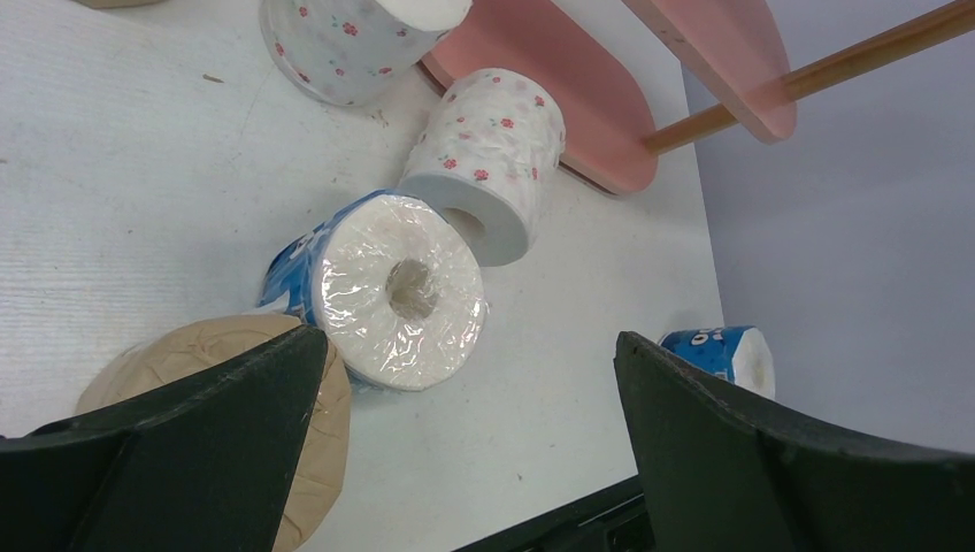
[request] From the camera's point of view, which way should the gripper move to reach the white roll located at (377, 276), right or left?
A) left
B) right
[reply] A
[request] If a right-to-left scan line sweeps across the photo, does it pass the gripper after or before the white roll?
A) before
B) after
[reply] A
